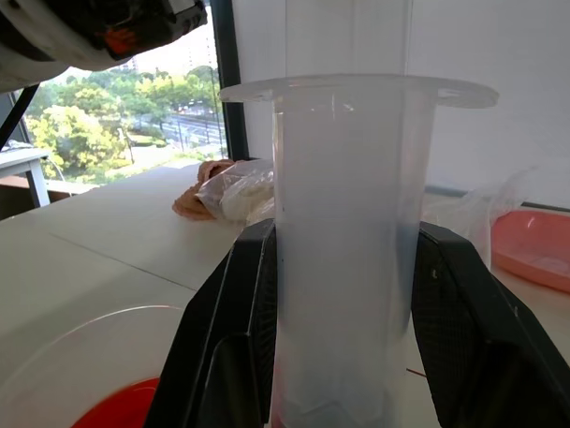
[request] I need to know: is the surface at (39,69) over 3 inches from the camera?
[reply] yes
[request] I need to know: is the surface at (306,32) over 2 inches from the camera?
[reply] yes
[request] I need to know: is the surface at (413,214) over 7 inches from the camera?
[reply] no
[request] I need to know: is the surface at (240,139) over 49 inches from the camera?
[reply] no
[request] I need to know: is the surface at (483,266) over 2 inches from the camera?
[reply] yes
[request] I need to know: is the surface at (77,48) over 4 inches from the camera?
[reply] yes
